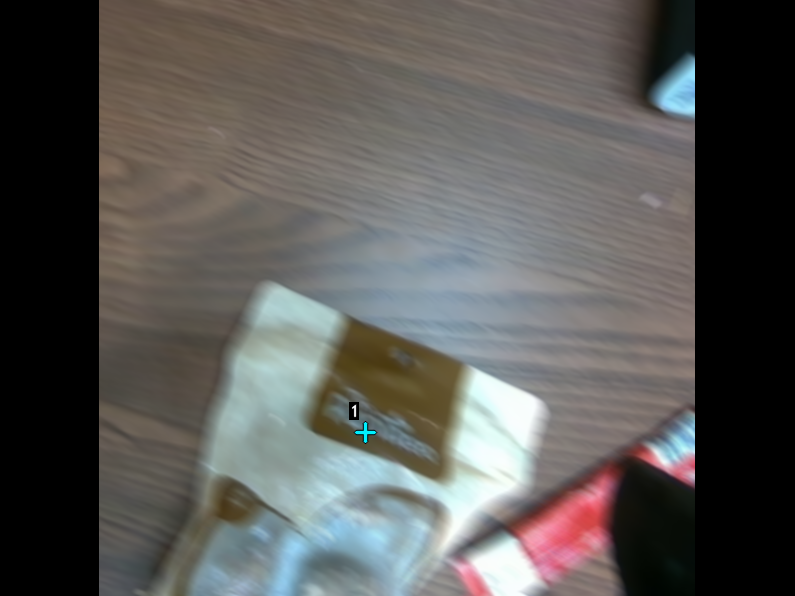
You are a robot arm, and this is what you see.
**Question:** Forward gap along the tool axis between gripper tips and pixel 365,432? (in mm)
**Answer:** approx. 124 mm

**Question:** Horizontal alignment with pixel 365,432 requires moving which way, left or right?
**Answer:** right

